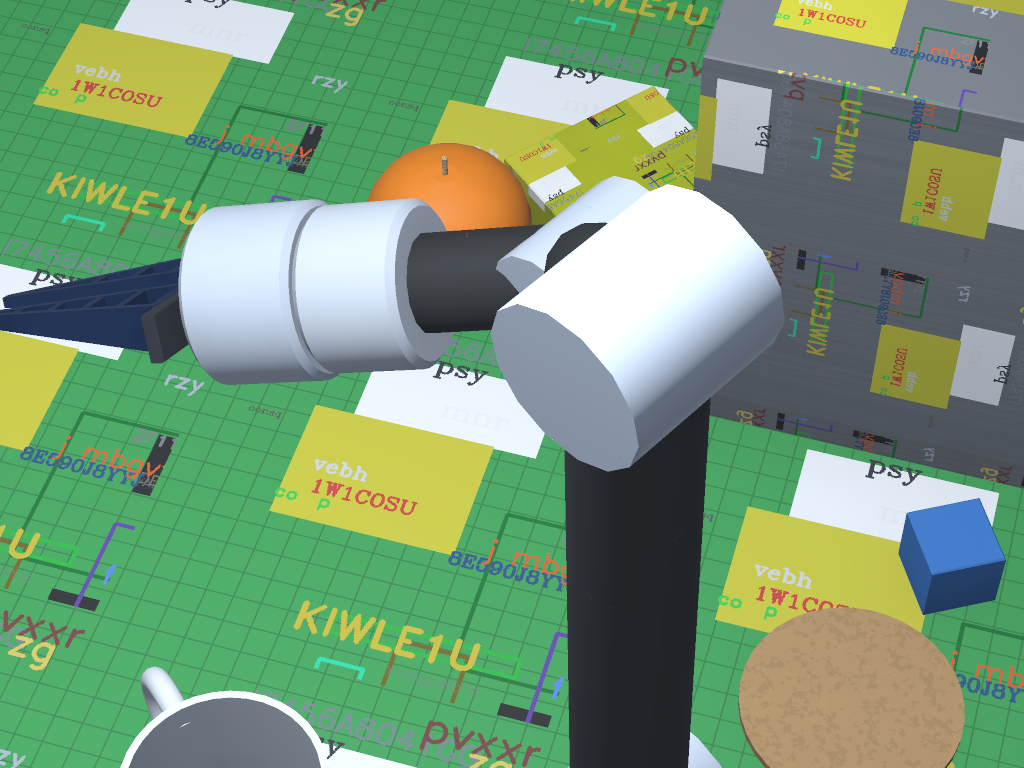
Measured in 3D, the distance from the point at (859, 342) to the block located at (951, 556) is 9.9 cm.
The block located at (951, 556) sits 99.8 cm from the camera.
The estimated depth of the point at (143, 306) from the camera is 93.9 cm.
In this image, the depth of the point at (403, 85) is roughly 121.8 cm.
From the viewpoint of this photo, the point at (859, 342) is 101.4 cm away.
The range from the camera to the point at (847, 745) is 97.6 cm.
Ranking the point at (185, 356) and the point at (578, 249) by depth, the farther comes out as the point at (185, 356).
